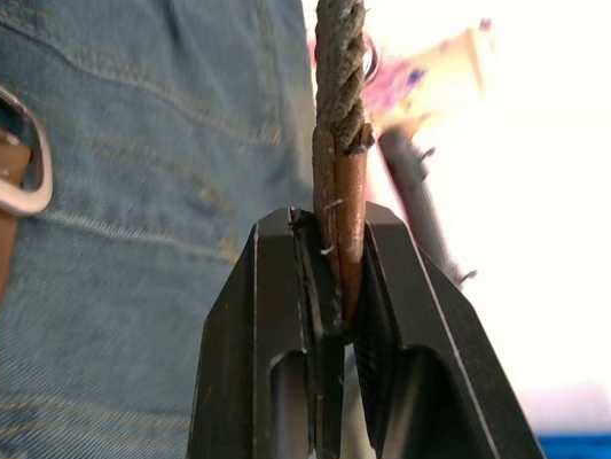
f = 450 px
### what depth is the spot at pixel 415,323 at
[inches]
Roughly 2.4in

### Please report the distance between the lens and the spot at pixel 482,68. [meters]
Roughly 0.569m

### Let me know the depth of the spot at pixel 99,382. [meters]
Roughly 0.141m

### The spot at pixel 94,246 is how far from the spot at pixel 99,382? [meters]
Roughly 0.046m

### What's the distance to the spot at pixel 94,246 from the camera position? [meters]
Roughly 0.152m

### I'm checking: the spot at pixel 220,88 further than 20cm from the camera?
Yes

